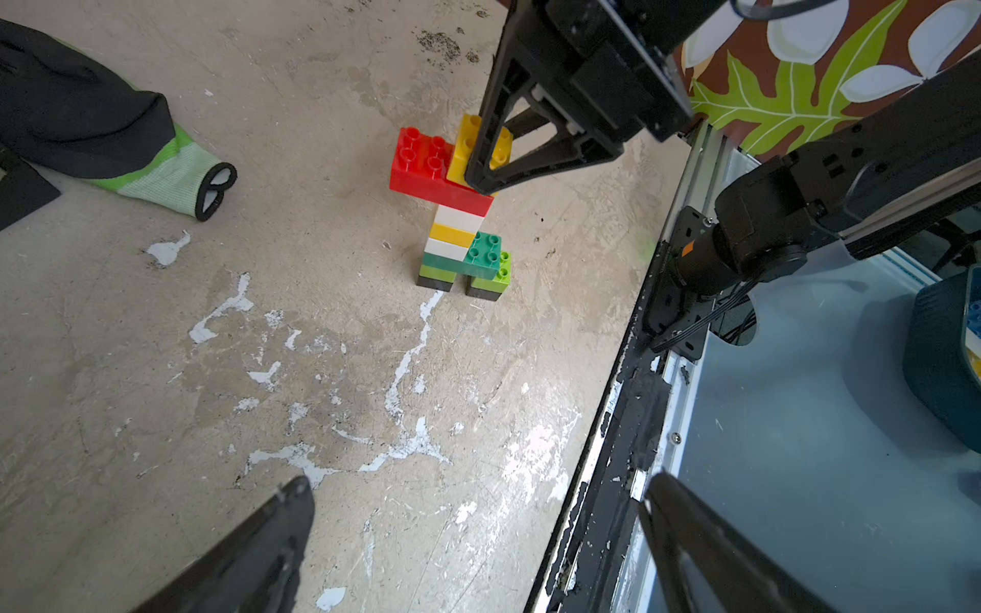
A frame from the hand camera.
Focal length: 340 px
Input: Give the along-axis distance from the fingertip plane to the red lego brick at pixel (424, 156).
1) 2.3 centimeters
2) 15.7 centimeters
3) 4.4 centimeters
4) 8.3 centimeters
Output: 2
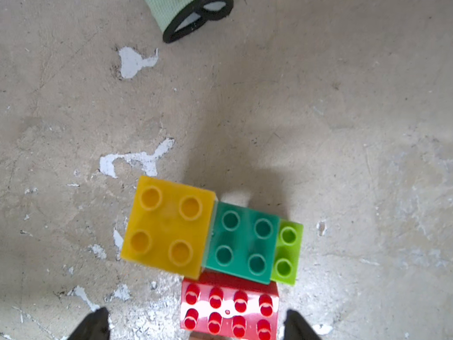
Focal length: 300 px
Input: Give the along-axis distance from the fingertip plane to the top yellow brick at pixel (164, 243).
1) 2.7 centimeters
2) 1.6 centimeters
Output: 1
